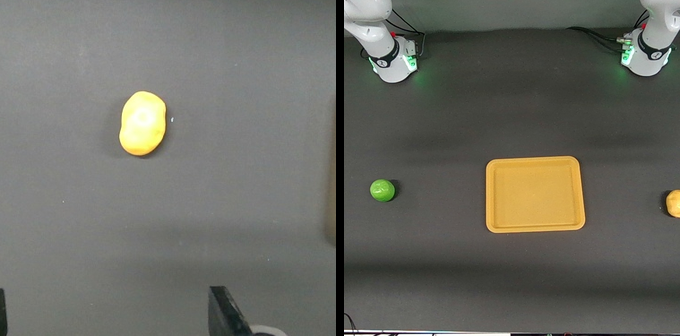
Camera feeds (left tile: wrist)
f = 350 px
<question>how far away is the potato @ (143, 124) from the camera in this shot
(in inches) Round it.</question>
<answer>Maybe 20 inches.</answer>
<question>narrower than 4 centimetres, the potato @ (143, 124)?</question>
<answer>no</answer>
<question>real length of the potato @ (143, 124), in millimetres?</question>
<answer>93 millimetres end to end.</answer>
